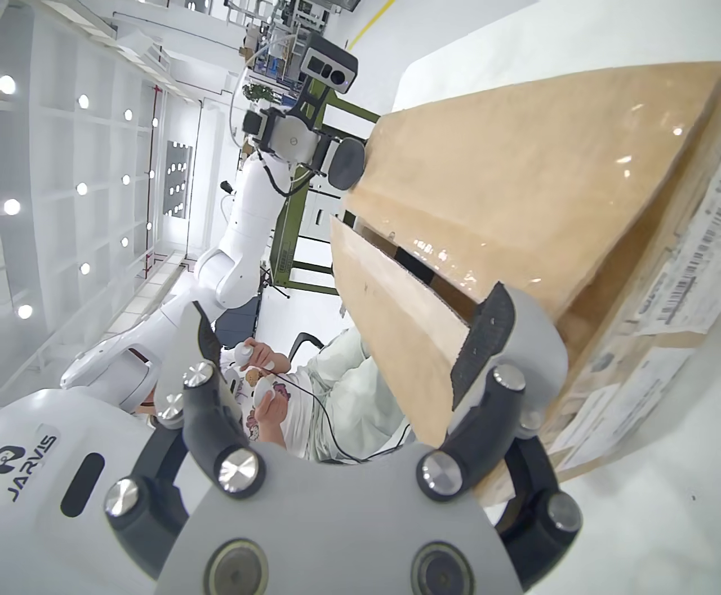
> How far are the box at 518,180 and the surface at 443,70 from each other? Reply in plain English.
The 3D distance between the box at 518,180 and the surface at 443,70 comes to 0.505 meters.
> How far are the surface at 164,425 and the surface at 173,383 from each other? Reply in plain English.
The 3D distance between the surface at 164,425 and the surface at 173,383 comes to 0.013 meters.
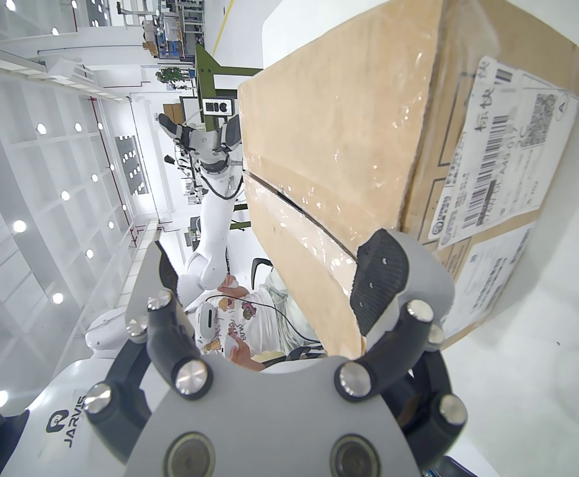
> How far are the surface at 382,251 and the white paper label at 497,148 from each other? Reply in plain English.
The 3D distance between the surface at 382,251 and the white paper label at 497,148 comes to 0.083 meters.
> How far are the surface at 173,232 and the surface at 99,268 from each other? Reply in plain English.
The 3D distance between the surface at 173,232 and the surface at 99,268 comes to 1.940 meters.
